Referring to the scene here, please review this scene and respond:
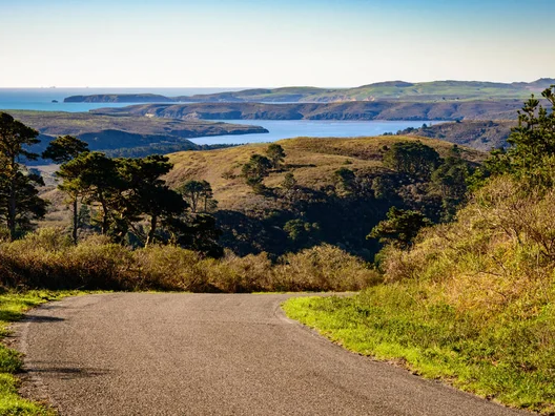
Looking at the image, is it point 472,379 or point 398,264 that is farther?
point 398,264

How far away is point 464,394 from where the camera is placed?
9273 millimetres

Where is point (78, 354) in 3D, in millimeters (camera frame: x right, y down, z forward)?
(-4136, 3045, 11187)

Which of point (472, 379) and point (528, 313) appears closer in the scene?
point (472, 379)

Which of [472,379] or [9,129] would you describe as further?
[9,129]

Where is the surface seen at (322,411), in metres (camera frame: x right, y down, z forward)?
(0.70, 3.17, 8.41)

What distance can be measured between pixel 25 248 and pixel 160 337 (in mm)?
15816

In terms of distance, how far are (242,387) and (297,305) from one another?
29.3 ft

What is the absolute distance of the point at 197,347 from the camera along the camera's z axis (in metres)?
12.2

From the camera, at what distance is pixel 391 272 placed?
67.5 ft

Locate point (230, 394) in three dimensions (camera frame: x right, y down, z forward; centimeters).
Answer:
(-79, 314, 907)

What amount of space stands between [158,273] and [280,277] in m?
8.52

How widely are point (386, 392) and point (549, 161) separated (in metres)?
24.7

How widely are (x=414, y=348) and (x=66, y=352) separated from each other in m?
7.39

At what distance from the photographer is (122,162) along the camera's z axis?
44.1 m

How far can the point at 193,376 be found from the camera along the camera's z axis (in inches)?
393

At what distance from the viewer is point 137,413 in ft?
26.7

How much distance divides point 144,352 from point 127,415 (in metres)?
3.60

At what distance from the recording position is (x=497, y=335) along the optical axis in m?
11.8

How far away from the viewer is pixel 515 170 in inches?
1922

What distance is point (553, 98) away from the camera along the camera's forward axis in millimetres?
50533

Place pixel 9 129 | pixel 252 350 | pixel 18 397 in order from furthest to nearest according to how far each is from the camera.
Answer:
pixel 9 129 > pixel 252 350 > pixel 18 397

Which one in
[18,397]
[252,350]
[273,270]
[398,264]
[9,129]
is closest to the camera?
[18,397]
